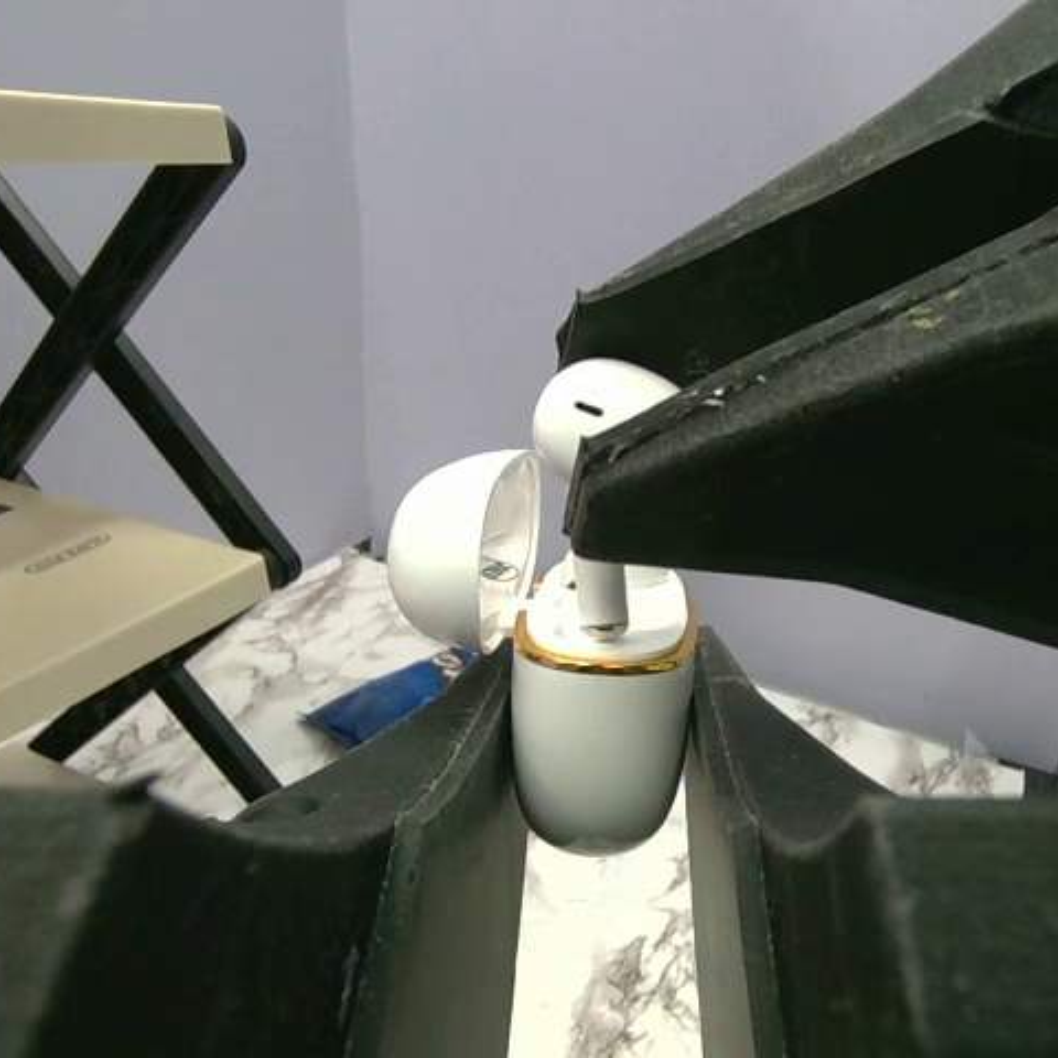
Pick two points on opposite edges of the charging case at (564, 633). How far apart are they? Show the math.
Physical size ≈ 5.7 cm
Opposite edges: (461, 461), (669, 809)
Size in the image = √((669 − 461)² + (809 − 461)²) = 405 px
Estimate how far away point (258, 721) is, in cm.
67.0
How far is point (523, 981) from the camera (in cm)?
48.8
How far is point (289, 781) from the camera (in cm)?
61.6
